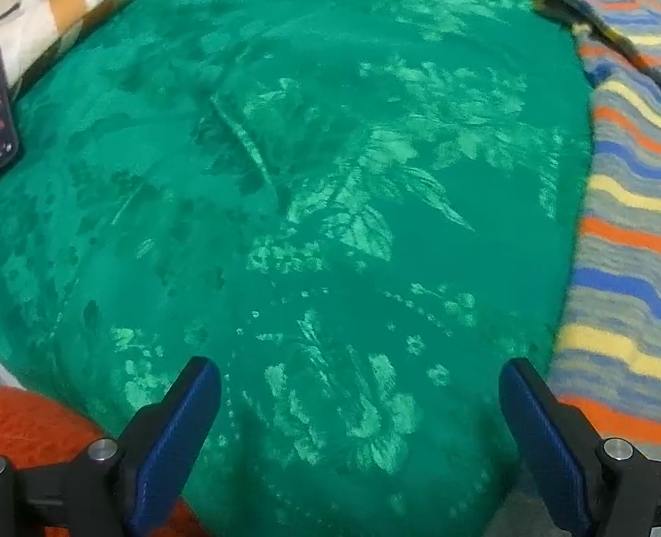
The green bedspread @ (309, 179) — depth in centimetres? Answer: 20.2
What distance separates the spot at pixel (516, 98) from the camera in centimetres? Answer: 21.5
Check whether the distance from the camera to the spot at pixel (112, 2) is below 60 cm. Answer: Yes
